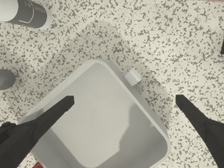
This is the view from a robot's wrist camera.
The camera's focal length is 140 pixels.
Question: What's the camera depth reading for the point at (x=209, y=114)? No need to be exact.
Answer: 24 cm.

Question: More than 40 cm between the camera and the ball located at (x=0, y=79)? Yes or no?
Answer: No.

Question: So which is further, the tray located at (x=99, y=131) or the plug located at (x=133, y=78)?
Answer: The tray.

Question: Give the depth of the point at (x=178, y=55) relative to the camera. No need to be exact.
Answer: 22 cm.

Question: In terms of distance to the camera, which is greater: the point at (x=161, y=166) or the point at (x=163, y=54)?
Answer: The point at (x=161, y=166).

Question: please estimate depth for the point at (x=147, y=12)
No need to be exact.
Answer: 22 cm.

